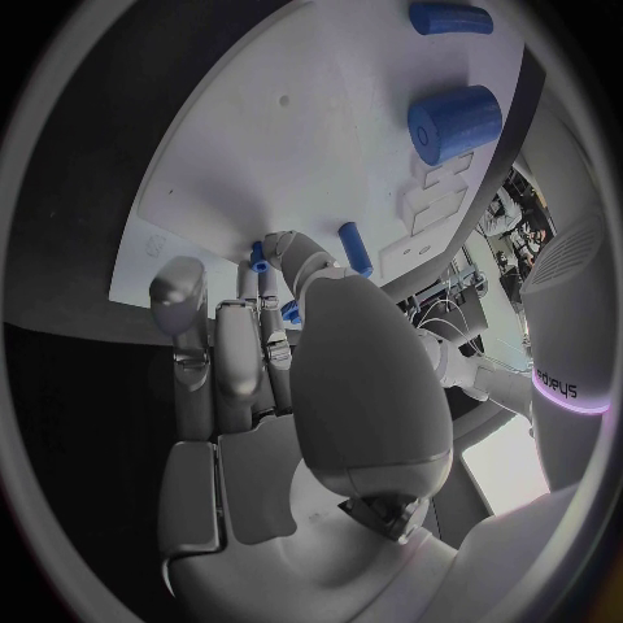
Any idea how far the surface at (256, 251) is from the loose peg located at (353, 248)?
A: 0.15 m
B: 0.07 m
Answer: B
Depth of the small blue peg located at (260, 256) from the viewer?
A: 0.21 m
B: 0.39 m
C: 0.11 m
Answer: C
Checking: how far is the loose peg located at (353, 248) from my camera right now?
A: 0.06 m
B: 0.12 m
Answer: B
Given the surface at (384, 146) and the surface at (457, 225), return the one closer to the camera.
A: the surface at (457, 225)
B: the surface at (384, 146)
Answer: B
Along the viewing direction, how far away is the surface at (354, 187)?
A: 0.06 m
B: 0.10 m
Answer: B
